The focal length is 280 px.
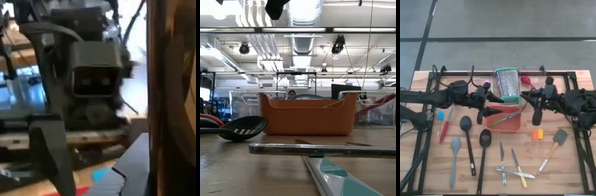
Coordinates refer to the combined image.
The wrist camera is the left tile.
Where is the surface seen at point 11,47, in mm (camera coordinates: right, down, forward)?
(-486, -291, 1689)

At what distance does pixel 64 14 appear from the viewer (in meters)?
0.290

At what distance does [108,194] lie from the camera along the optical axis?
61mm

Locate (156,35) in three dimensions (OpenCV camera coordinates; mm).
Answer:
(14, -15, 63)

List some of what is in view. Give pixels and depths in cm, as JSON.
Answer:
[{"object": "brown wooden utensil handle", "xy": [182, 77], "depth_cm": 6.5}]

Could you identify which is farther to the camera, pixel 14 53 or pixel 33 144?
pixel 14 53

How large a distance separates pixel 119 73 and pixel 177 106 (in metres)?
0.192

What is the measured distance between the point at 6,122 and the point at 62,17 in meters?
0.117

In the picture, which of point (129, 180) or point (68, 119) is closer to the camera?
point (129, 180)

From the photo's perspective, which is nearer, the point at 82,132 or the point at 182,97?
the point at 182,97

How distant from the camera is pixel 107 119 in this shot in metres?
0.279

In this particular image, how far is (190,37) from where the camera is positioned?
6.1 centimetres

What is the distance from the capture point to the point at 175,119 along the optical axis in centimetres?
6.9

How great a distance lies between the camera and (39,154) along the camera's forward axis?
10.01 inches

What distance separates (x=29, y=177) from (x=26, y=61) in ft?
3.370

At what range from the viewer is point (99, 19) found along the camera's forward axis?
292mm

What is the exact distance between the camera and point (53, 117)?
25.8 cm
